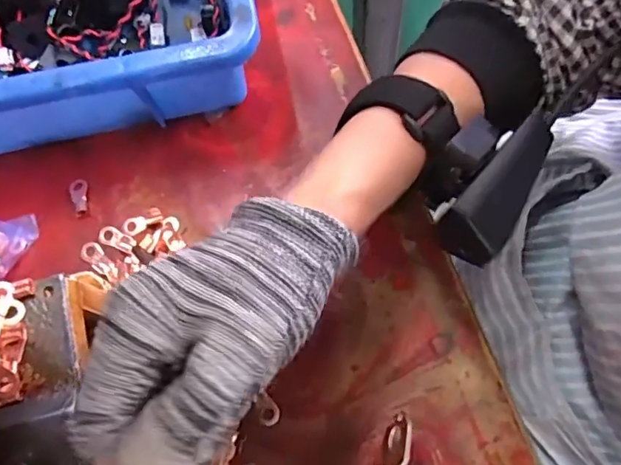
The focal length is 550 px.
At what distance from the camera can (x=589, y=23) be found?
262mm

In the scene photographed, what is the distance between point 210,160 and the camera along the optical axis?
0.343m

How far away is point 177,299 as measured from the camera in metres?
0.178

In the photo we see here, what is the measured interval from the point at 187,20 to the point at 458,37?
190 millimetres

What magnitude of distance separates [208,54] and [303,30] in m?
0.113

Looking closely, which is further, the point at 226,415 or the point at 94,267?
the point at 94,267

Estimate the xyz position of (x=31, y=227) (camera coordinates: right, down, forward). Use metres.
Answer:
(-0.174, -0.003, 0.340)

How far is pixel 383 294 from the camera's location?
309mm

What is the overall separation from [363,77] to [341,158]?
0.144m

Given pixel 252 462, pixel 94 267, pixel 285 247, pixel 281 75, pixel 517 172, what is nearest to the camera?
pixel 285 247

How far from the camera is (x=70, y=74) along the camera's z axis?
27.7 centimetres

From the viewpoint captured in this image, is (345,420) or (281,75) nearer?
(345,420)

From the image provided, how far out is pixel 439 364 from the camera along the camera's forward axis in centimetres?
29.5

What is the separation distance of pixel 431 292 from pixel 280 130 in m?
0.137

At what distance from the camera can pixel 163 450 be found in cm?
16.8

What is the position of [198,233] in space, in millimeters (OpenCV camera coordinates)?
(-67, 1, 328)

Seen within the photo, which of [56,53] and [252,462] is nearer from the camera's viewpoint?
[252,462]

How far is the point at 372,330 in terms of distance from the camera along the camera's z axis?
30.4 cm

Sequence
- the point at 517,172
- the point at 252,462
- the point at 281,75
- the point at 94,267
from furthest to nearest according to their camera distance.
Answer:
1. the point at 281,75
2. the point at 94,267
3. the point at 252,462
4. the point at 517,172

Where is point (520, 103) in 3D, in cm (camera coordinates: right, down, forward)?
(11.2, -6.8, 29.2)

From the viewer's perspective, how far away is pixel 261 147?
34.4 cm

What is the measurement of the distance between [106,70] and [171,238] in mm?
101

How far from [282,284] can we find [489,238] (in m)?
0.094
